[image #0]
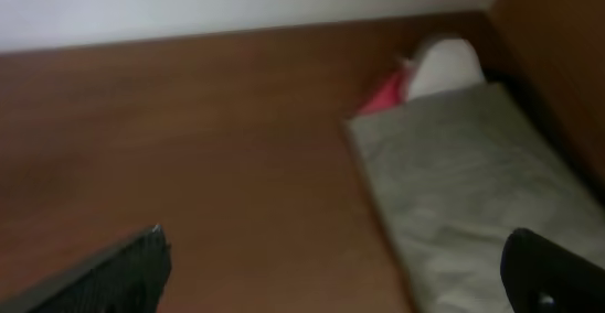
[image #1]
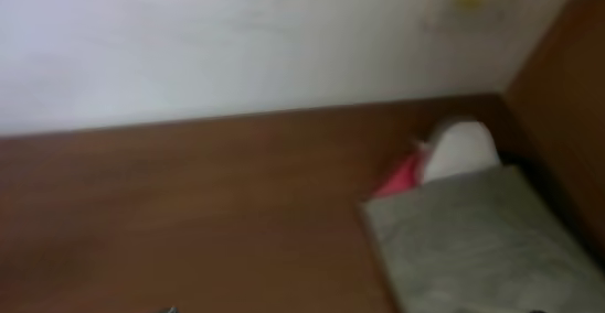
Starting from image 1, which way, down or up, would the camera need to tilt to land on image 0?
down

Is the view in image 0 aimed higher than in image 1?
no

